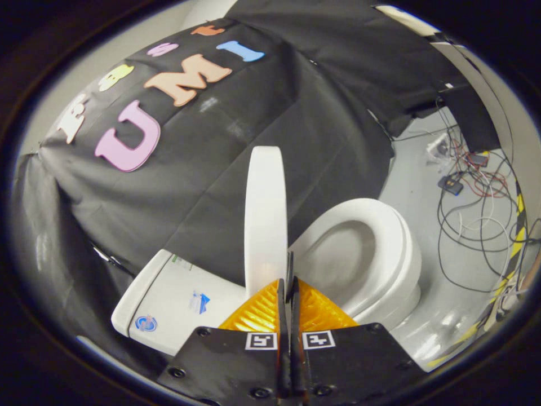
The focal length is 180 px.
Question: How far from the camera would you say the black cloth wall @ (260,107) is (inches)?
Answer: 27.9 inches.

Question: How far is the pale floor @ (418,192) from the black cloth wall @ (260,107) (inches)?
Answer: 31.7 inches.

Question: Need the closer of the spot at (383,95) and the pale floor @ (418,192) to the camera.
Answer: The pale floor @ (418,192).

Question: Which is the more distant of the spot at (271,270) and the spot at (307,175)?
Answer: The spot at (307,175).

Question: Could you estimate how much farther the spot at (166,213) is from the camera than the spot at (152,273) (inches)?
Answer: 11.2 inches.

